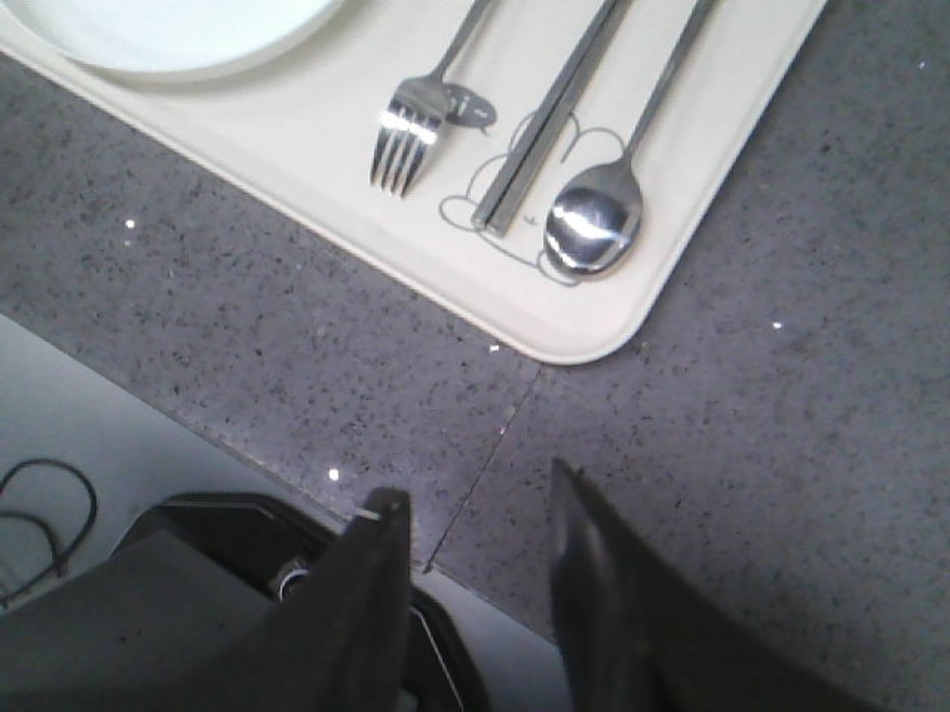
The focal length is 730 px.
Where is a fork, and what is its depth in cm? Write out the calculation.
Location: (420, 104)
Endpoints: (404, 81), (452, 102)
Size in pixels = sqrt((452 - 404)^2 + (102 - 81)^2) = 52 px
True size: about 2.2 cm
Depth = focal length * true size / size in pixels = 730 * 2.2 / 52 = 30.9 cm
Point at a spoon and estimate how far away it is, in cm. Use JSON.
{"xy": [591, 229], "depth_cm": 29.5}
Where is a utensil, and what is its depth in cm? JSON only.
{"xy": [493, 215], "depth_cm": 30.4}
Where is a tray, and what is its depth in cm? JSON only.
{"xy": [285, 126], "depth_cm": 31.9}
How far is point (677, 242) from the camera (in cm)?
29.2
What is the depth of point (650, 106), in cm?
31.6
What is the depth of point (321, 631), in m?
0.075
